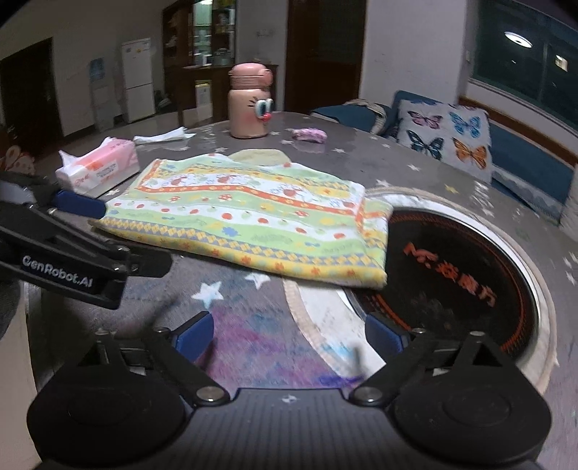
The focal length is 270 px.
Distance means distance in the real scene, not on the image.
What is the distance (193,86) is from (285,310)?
437.9 centimetres

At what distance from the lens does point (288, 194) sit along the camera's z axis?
283 millimetres

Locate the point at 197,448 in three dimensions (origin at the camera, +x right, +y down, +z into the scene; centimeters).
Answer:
(-1.7, 3.7, 3.8)

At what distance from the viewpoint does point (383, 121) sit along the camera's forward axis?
1.54 meters

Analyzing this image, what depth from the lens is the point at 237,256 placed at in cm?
21.6

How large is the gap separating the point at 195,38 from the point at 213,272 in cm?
489.4

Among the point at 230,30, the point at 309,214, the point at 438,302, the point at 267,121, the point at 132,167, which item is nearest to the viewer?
the point at 438,302

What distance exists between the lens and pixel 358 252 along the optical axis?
210mm

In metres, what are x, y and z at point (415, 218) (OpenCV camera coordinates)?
(0.159, -0.041, 0.311)

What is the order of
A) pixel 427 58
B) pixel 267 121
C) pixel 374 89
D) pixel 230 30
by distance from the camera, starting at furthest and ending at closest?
pixel 230 30 > pixel 374 89 > pixel 427 58 > pixel 267 121

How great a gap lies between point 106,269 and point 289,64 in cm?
283.0

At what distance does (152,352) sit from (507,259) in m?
0.37

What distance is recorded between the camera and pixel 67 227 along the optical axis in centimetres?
9.7

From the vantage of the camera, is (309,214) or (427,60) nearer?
(309,214)

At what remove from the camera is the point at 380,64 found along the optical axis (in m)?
1.66

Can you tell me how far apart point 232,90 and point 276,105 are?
8.252 ft

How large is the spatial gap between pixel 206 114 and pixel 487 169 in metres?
3.79

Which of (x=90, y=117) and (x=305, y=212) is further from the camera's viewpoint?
(x=90, y=117)

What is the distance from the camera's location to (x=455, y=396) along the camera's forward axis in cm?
4.7

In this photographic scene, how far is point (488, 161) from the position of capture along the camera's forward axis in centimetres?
120.5

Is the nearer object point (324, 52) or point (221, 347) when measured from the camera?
point (221, 347)

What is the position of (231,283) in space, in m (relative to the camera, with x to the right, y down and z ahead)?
(-0.047, 0.027, 0.211)

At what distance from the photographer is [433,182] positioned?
39.7 centimetres
